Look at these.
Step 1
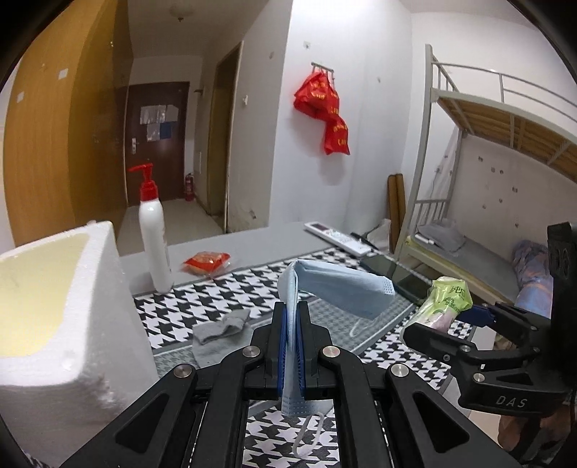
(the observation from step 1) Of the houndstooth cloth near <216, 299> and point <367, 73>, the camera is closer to the houndstooth cloth near <216, 299>.
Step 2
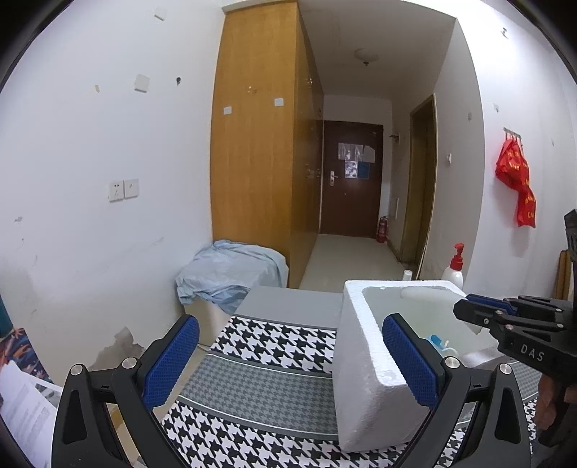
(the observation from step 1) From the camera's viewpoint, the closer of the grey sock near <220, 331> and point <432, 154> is the grey sock near <220, 331>.
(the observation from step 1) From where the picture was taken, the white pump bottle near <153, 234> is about 10.7 inches away.
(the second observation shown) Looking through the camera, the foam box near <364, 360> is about 6.7 inches away.
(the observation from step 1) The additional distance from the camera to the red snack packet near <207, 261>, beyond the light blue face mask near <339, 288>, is 9.1 inches.
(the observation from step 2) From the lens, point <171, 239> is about 44.5 inches away.
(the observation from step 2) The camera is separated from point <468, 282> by 46.4 inches.
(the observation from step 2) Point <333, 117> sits 130.4 inches from the camera.
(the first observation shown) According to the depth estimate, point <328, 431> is 6.3 inches from the camera.
